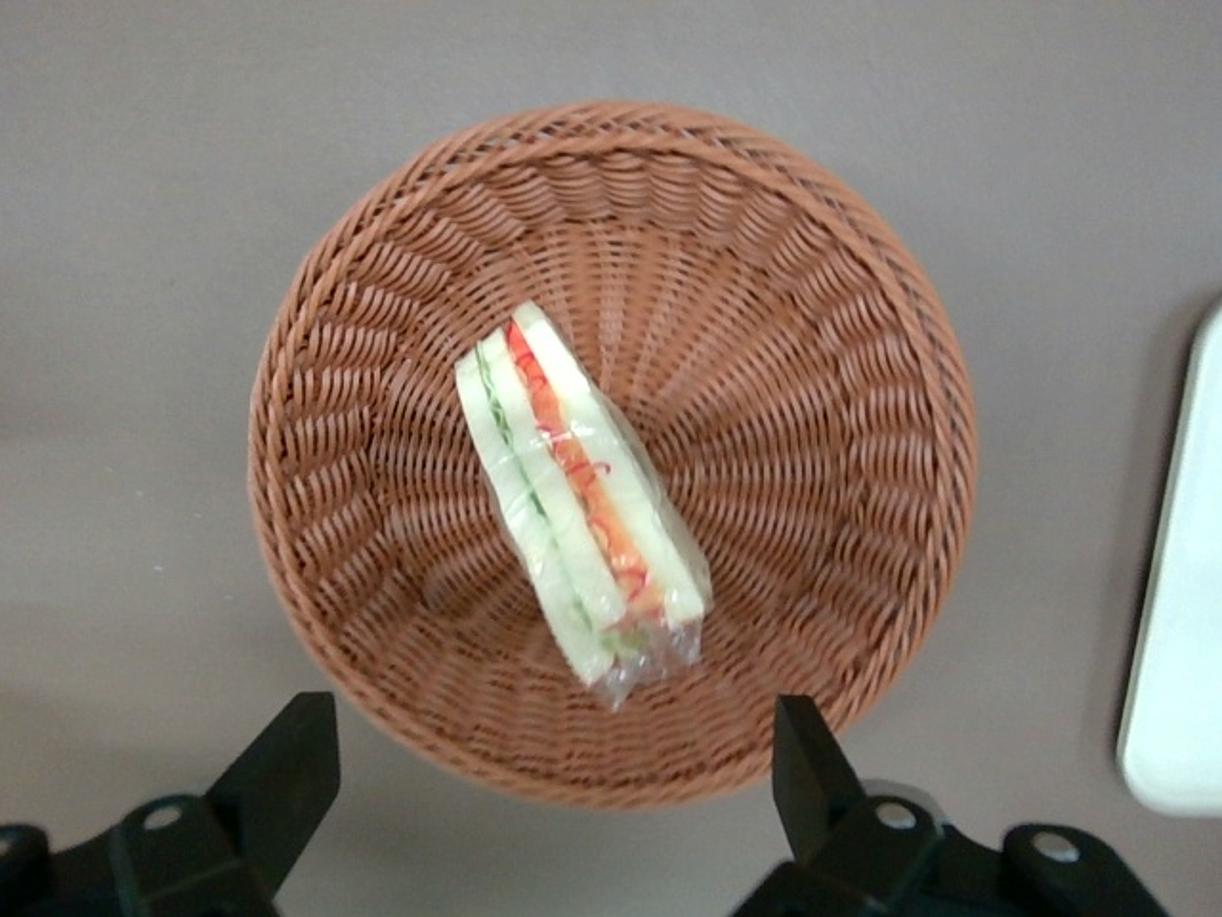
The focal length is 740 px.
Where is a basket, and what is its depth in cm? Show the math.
Location: (732, 295)
Opposite edges: (251, 455), (974, 455)
Apparent size = 974 - 251 = 723 px
True size ~ 28.7 cm
Distance from the camera = focal length * true size / apparent size = 740 * 28.7 / 723 = 29.4 cm
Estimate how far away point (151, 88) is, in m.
0.316
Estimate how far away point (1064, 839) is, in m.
0.094
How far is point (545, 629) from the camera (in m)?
0.356
